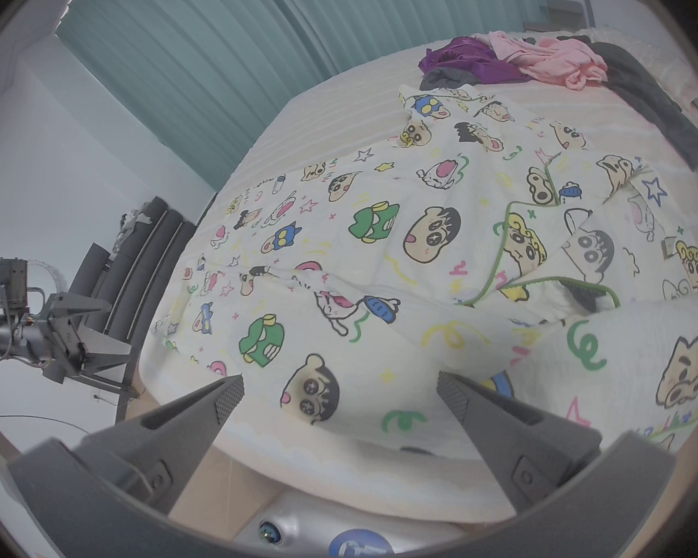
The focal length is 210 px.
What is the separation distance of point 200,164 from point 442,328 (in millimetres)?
2338

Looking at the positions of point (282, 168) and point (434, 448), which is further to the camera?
point (282, 168)

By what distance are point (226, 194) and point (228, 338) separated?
0.458 meters

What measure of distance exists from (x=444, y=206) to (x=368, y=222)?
0.217ft

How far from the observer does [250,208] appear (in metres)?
0.333

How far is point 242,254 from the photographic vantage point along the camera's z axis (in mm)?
263

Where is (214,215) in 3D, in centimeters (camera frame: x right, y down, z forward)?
(-32.5, -15.5, 43.4)

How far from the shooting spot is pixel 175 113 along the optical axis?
1050mm

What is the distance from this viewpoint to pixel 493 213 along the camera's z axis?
0.129 meters

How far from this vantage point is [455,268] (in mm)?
122

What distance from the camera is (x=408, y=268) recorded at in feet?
0.432

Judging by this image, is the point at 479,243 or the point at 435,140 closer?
the point at 479,243

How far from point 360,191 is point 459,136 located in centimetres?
11.8

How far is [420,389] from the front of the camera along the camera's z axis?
3.68 inches

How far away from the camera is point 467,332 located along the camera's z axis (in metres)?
0.095

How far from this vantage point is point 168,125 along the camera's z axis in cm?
111.7

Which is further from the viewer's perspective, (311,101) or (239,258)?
(311,101)

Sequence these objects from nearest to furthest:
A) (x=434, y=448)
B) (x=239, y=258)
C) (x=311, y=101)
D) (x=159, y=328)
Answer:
(x=434, y=448) → (x=239, y=258) → (x=159, y=328) → (x=311, y=101)

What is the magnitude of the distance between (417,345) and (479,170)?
150mm

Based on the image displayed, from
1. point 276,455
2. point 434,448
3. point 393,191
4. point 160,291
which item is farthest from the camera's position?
point 160,291

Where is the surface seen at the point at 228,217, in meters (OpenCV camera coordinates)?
(-0.241, -0.123, 0.367)

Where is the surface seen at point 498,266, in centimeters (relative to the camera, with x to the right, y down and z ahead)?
(8.9, -0.7, 10.9)

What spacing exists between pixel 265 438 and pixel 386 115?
1.510ft
